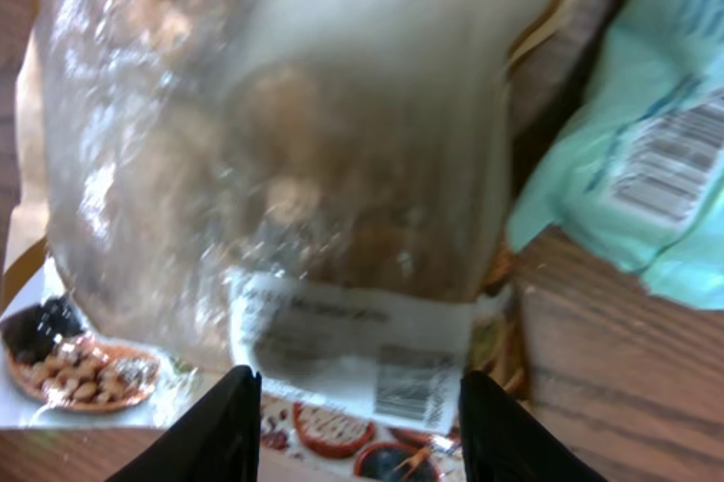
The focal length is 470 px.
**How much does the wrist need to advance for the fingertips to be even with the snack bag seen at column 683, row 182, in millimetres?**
6mm

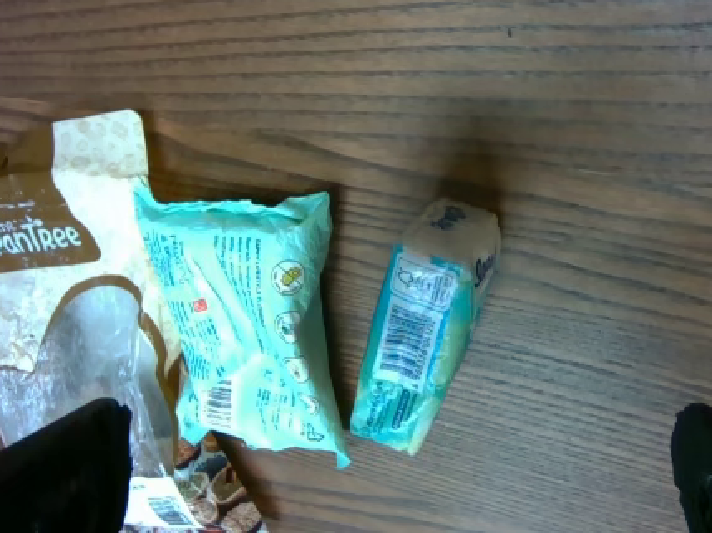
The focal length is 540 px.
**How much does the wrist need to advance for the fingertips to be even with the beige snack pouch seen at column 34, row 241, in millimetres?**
152mm

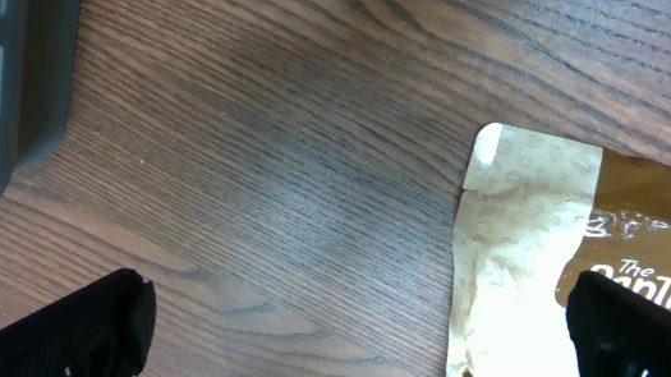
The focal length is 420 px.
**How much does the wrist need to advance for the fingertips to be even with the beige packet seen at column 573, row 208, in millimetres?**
51mm

